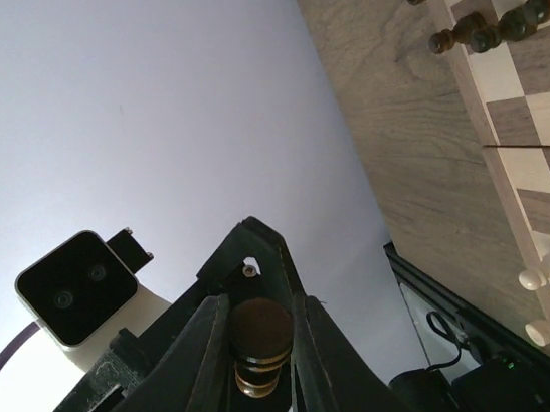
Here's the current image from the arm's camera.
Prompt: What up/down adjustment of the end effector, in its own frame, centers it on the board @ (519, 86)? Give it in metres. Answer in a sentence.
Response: In gripper coordinates, the vertical correction needed to align with the board @ (519, 86) is 0.028 metres up.

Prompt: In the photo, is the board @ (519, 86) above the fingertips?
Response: Yep.

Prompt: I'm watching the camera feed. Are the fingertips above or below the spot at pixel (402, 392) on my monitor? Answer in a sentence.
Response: The fingertips appear above the spot at pixel (402, 392) in the image.

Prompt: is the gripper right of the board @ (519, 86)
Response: nope

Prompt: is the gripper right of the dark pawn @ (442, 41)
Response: nope

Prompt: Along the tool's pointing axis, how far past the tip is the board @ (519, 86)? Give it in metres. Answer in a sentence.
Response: Only counting the approach direction, the board @ (519, 86) is forward of the fingertip plane by 0.135 metres.

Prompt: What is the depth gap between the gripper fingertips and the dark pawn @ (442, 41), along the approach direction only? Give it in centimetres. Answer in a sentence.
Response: Ignoring sideways offset, the dark pawn @ (442, 41) is ahead of the fingertips along the gripper's pointing direction by 15.0 centimetres.

